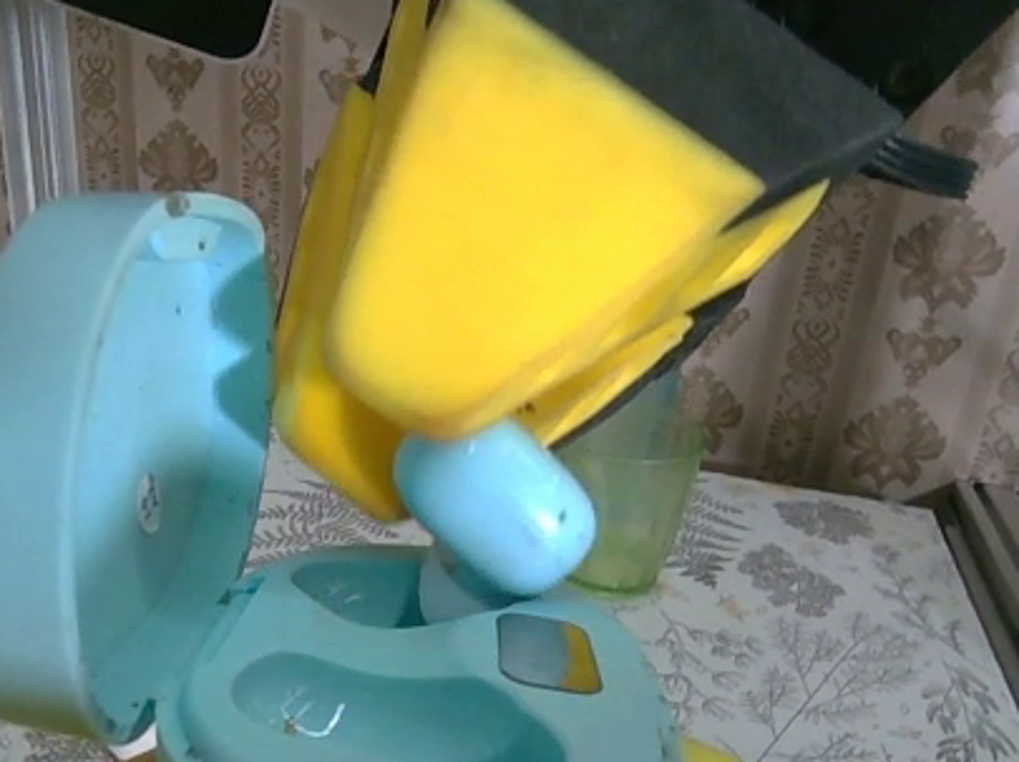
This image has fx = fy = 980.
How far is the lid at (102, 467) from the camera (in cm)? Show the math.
Real span ≈ 3.7 cm
Edge pixels: (77, 731), (129, 193)
Span in the image = √((129 − 77)² + (731 − 193)²) = 541 px
Distance = focal length × real span / span in the image = 980 × 3.7 / 541 = 6.7 cm
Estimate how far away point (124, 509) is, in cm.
8.0
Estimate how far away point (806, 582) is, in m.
0.564
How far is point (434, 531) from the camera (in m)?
0.093
